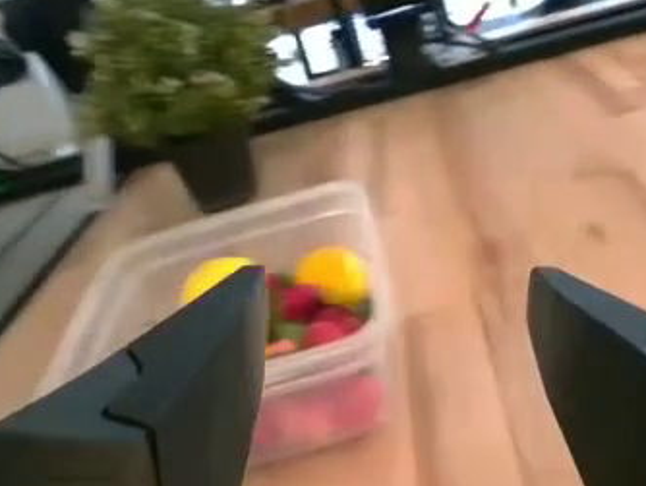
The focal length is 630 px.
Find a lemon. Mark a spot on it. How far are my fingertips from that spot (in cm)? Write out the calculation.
Where the fingertips would meet: pixel (416, 292), depth ≈ 10.9 cm
Lemon: pixel (333, 272), depth ≈ 37.0 cm
Forward = object depth - fingertip depth = 37.0 - 10.9 = 26.1 cm
Right of the fingertips ≈ -2.3 cm
Down from the fingertips ≈ 3.2 cm
Total distance = √(forward² + right² + down²) = √(26.1² + (-2.3)² + 3.2²) = 26.4 cm
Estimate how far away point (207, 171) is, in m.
0.569
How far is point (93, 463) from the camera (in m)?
0.047
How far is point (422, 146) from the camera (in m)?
0.598
